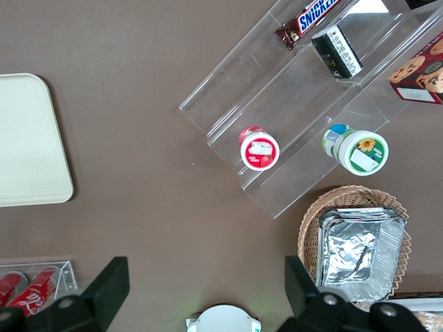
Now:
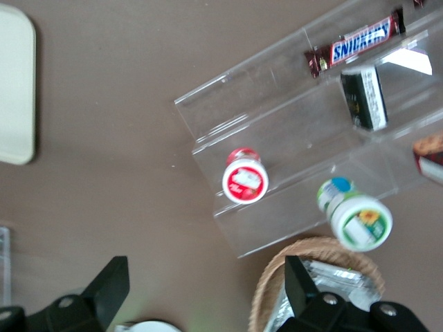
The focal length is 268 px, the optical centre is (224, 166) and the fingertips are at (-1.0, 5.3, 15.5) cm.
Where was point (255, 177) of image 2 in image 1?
[266, 145]
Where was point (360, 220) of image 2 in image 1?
[361, 149]
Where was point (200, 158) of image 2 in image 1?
[215, 147]
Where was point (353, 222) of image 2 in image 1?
[356, 152]
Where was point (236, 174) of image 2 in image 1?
[251, 147]
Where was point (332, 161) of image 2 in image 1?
[326, 114]
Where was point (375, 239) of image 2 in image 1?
[379, 160]
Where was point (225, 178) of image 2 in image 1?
[243, 153]
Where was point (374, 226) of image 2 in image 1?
[374, 150]
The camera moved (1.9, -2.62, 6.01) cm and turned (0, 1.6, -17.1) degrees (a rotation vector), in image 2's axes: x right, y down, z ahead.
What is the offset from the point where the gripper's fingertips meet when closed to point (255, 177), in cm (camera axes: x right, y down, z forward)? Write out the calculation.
Same point in image 1: (266, 145)
Lens distortion: small
With the camera's turn undone = (266, 145) rotated by (0, -1.6, 17.1) degrees = (263, 157)
Disparity in y = 157 - 177 = -20 px
Pixels from centre = 157 - 166 = -9 px
Depth = (focal length · move down - pixels from centre · move ahead) / disparity = (268 · (-2.62) - (-9) · 6.01) / (-20) = (-702.16 - (-54.09)) / (-20) = -648.07 / (-20) = 32.4 cm
Right of the camera = (x - centre x) · depth / focal length = (255 - 224) · 32.4 / 268 = 3.7 cm
Down from the camera = (y - centre y) · depth / focal length = (177 - 166) · 32.4 / 268 = 1.3 cm
Offset = (right, down, depth) - fingertips = (3.7, 1.3, 32.4) - (-1.0, 5.3, 15.5) = (4.7, -4.0, 16.9) cm
Between the fingers? no
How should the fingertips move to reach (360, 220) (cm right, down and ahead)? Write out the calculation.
Same point in image 1: (361, 149)
Lens distortion: small
With the camera's turn undone = (361, 149) rotated by (0, -1.6, 17.1) degrees = (351, 189)
Disparity in y = 189 - 220 = -31 px
Pixels from centre = 189 - 166 = 23 px
Depth = (focal length · move down - pixels from centre · move ahead) / disparity = (268 · (-2.62) - 23 · 6.01) / (-31) = (-702.16 - 138.23) / (-31) = -840.39 / (-31) = 27.1 cm
Right of the camera ≈ 13.9 cm
Down from the camera ≈ 5.6 cm
Offset = (right, down, depth) - fingertips = (13.9, 5.6, 27.1) - (-1.0, 5.3, 15.5) = (14.9, 0.3, 11.6) cm
Between the fingers? no
